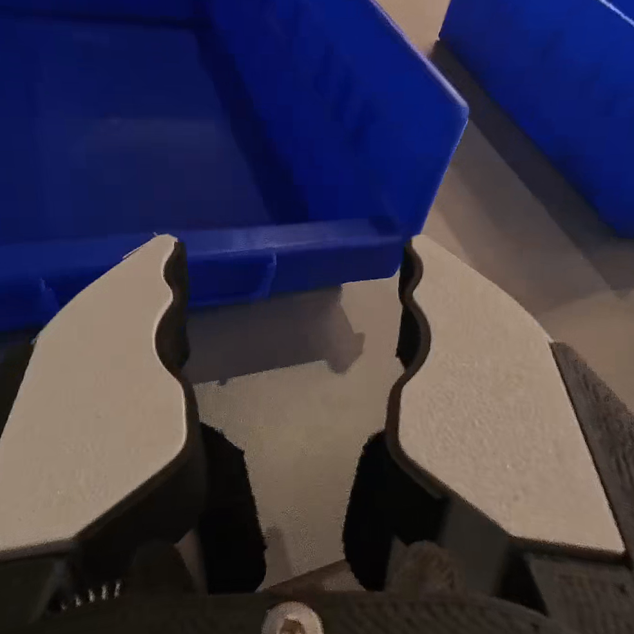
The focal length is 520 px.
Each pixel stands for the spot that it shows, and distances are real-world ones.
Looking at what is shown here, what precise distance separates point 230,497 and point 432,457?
0.127m

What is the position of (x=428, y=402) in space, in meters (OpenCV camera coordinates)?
(0.017, 0.013, 0.081)

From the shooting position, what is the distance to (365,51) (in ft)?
0.735

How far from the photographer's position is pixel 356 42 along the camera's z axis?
229 mm

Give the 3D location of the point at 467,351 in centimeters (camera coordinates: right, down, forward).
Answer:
(2.6, 0.6, 9.1)

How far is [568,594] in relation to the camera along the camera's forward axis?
0.060m

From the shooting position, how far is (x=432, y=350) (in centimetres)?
9.1

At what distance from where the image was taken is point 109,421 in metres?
0.076

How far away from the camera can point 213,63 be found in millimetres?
345

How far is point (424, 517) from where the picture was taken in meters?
0.073

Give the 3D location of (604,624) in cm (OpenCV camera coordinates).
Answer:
(2.9, 3.1, 5.7)

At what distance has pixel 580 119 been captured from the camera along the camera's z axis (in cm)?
35.2

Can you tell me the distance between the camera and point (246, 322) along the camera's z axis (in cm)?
22.9
